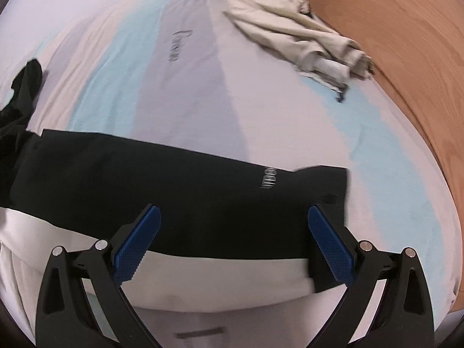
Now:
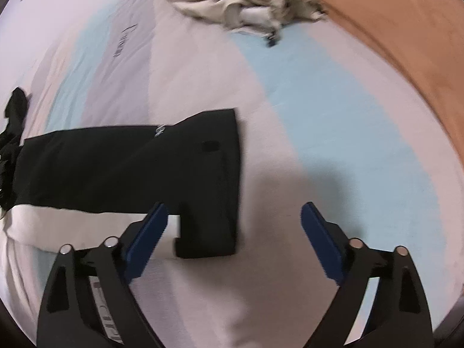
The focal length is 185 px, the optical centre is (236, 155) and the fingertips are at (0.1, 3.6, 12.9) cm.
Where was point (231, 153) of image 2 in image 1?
[343, 206]
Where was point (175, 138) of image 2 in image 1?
[295, 187]
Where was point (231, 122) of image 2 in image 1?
[342, 179]
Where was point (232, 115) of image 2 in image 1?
[345, 174]
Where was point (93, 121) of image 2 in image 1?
[156, 135]
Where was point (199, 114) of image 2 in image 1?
[317, 168]
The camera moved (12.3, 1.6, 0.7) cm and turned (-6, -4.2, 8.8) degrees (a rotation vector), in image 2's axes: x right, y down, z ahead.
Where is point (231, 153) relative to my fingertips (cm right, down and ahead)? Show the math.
Match in image 1: (343, 206)
Lens distortion: too large to triangulate
Depth by eye ≈ 14.6 cm
Right of the camera = (x - centre x) × depth / focal length = (231 - 236) × 14.6 / 185 = -0.4 cm
Down from the camera = (y - centre y) × depth / focal length = (153 - 155) × 14.6 / 185 = -0.2 cm
Offset = (right, down, depth) - fingertips = (-0.4, -0.2, 14.6) - (0.1, 3.6, 12.9) = (-0.5, -3.8, 1.7) cm
Between the fingers? no
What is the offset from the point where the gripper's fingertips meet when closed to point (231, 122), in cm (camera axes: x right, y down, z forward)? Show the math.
Match in image 1: (342, 179)
Lens distortion: too large to triangulate
Depth by eye ≈ 15.1 cm
Right of the camera = (x - centre x) × depth / focal length = (231 - 236) × 15.1 / 185 = -0.4 cm
Down from the camera = (y - centre y) × depth / focal length = (122 - 155) × 15.1 / 185 = -2.7 cm
Offset = (right, down, depth) - fingertips = (-0.4, -2.7, 15.1) - (0.1, 3.6, 12.9) = (-0.5, -6.3, 2.2) cm
Between the fingers? no
